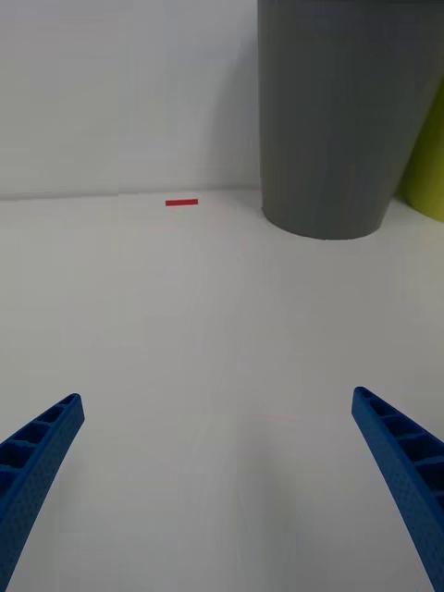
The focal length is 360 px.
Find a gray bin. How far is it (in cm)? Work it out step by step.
Position in the image: (343, 112)
Endpoints: (259, 119), (424, 119)
Size in the image = 424 − 259 = 165 px
Actual size ≈ 16.9 cm
Depth = focal length × actual size / size in the image = 360 × 16.9 / 165 = 36.9 cm
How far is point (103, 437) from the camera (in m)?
0.220
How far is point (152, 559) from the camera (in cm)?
16.9
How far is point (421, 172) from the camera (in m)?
0.471
